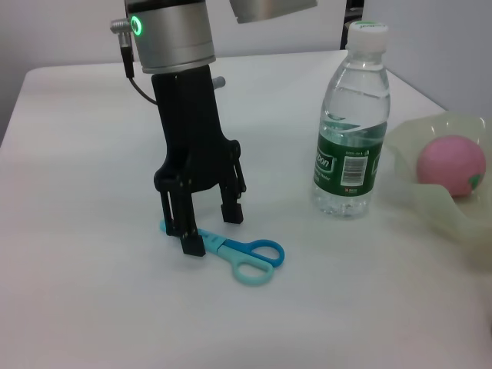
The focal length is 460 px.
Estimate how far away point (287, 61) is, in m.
0.835
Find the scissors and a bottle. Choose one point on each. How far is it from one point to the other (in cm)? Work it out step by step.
Scissors: pixel (238, 253), depth ≈ 39.9 cm
Bottle: pixel (356, 104), depth ≈ 38.9 cm
Offset across the image ≈ 16.0 cm
Depth offset = 39.9 − 38.9 = 1.0 cm
Straight-line distance = √(offset across the image² + depth offset²) = √(16.0² + 1.0²) = 16.0 cm
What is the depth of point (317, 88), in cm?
73.4
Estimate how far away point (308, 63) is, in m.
0.829
